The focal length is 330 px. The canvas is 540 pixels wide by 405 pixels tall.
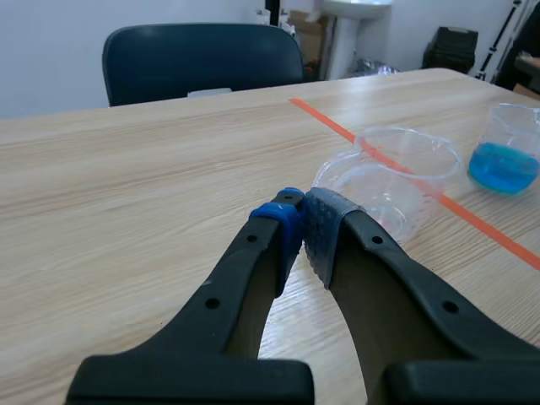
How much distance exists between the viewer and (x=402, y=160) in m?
0.329

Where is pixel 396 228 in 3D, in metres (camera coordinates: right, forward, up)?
(0.114, 0.305, -0.018)

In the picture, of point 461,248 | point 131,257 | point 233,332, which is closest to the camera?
point 233,332

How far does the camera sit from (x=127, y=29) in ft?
1.957

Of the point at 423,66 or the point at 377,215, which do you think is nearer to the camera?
the point at 377,215

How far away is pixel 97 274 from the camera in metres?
0.262

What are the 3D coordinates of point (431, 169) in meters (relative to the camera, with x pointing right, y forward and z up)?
(0.148, 0.309, 0.037)

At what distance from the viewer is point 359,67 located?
2375 millimetres

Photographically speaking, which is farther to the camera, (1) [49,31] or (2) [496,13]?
(2) [496,13]

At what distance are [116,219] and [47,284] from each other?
8.3cm

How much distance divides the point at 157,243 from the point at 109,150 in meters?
0.184

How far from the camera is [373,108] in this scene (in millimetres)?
605

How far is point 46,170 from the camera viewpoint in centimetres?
36.5

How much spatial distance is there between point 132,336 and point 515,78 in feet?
4.321

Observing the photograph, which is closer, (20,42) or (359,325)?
(359,325)

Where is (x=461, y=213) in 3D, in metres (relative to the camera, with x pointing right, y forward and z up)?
(0.215, 0.375, -0.005)

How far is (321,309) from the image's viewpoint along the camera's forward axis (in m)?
0.257

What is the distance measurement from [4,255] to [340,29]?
2338 millimetres

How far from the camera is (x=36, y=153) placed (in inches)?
15.35

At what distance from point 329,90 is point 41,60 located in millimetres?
1455

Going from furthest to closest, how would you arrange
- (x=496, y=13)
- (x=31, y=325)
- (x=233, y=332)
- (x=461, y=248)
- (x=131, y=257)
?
(x=496, y=13)
(x=461, y=248)
(x=131, y=257)
(x=31, y=325)
(x=233, y=332)

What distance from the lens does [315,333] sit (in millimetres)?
240

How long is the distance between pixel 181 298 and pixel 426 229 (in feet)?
0.829
